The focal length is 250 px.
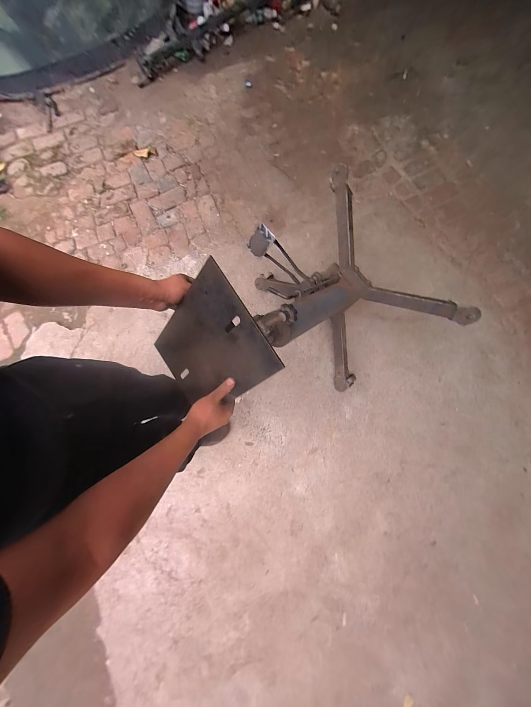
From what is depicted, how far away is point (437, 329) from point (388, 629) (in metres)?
1.332

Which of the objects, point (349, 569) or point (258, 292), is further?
point (258, 292)

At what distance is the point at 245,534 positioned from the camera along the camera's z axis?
3.733 ft

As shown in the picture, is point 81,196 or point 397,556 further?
point 81,196

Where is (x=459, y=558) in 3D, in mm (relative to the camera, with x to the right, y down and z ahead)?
(822, 870, 1052)

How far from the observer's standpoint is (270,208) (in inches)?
65.06

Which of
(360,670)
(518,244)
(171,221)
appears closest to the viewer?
(360,670)

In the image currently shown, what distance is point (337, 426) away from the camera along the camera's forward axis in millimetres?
1229

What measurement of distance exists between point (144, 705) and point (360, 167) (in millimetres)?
2840

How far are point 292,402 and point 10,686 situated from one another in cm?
165.3

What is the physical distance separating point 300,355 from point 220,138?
164.6cm

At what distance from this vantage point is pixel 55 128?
179.5 centimetres

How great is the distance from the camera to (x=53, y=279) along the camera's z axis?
0.397 metres

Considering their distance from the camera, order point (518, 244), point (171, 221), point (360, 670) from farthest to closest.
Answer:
1. point (171, 221)
2. point (518, 244)
3. point (360, 670)

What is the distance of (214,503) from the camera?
1.179 metres

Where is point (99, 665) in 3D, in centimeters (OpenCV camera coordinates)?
(-68.9, 129.3, 103.0)

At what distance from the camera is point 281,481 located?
1185 millimetres

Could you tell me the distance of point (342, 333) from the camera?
1.163m

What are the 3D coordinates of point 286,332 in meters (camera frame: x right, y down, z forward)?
(0.063, -0.062, 0.733)

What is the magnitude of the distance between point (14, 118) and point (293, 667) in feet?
11.500

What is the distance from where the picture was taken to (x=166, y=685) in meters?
0.989

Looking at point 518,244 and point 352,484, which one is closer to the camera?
point 352,484

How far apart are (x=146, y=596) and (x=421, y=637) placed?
1157mm
